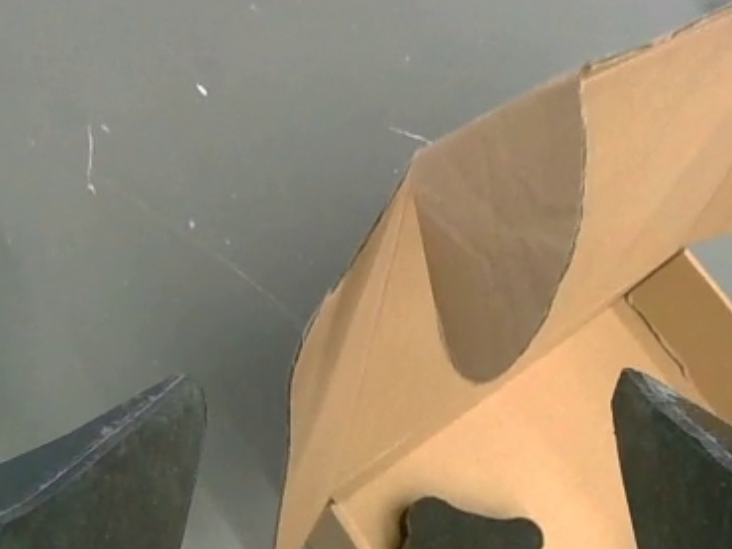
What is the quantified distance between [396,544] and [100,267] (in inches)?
7.88

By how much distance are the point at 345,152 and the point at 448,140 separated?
12.36 inches

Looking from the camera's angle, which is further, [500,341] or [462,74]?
[462,74]

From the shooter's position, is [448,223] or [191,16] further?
[191,16]

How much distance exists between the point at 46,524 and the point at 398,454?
0.309 meters

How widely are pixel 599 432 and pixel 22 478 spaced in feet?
1.285

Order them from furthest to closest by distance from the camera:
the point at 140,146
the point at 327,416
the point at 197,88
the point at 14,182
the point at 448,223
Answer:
1. the point at 197,88
2. the point at 140,146
3. the point at 14,182
4. the point at 327,416
5. the point at 448,223

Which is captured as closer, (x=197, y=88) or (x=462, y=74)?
(x=197, y=88)

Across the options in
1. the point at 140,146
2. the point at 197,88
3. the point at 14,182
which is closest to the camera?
the point at 14,182

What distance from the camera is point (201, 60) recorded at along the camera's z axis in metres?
0.467

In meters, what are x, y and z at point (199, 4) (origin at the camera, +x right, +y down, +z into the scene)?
(-0.102, -0.165, 0.485)

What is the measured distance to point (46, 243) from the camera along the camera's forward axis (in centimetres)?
38.8

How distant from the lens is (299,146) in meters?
0.462

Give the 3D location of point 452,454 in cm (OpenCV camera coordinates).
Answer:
(4.6, 9.5, 40.6)

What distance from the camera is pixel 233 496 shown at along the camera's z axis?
1.191 ft

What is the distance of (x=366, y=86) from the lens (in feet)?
1.635

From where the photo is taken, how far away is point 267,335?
1.324 ft

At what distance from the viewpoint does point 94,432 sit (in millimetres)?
114

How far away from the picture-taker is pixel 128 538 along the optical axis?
112 mm

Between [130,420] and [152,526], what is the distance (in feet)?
0.058

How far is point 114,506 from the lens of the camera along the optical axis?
0.107 meters

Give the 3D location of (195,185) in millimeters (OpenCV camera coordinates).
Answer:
(-92, -48, 429)

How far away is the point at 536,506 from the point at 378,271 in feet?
0.905
